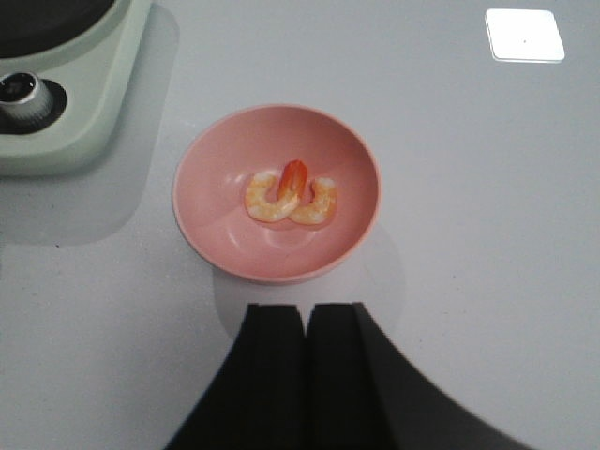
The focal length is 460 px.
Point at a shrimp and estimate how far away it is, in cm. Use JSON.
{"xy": [313, 213], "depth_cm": 33.9}
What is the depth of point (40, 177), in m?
0.372
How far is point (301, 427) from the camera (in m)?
0.072
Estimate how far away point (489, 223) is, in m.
0.352
